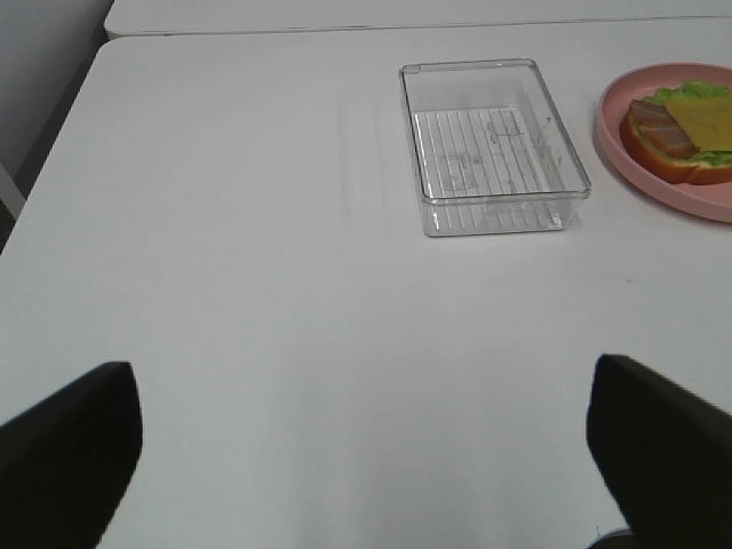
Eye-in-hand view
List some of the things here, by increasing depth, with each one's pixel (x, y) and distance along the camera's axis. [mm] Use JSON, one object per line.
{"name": "pink plate", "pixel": [714, 201], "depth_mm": 467}
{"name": "clear plastic container", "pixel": [492, 151], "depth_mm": 548}

